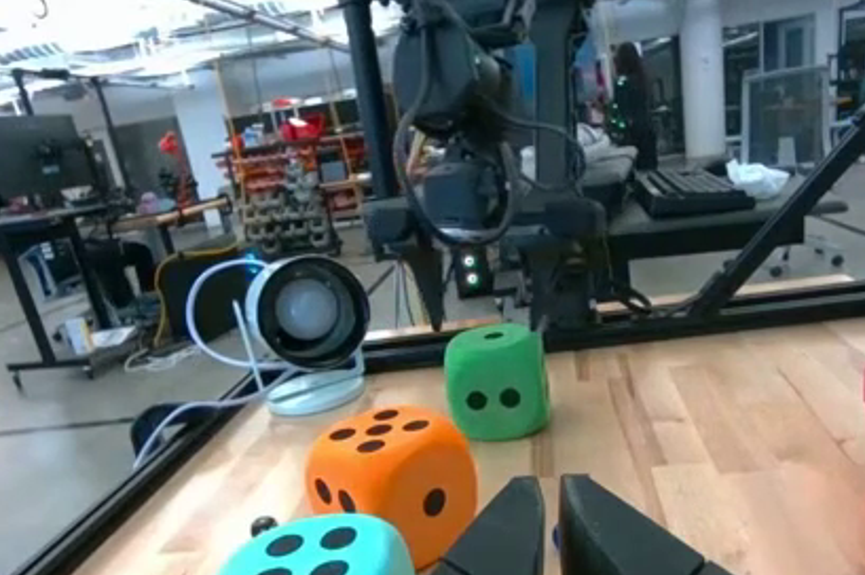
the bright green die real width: 0.08 m.
